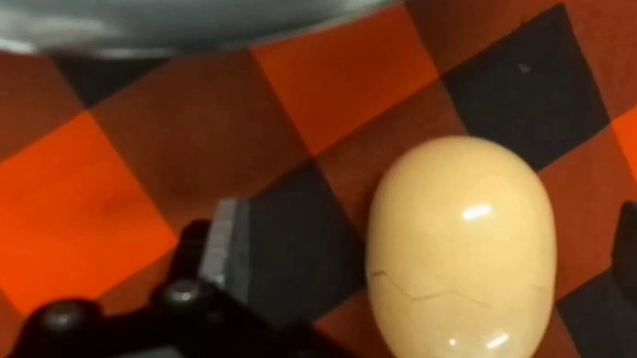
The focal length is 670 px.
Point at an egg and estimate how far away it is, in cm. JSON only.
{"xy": [462, 256], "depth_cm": 14.4}
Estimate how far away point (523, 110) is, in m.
0.186
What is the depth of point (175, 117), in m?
0.162
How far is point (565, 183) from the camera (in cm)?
19.4
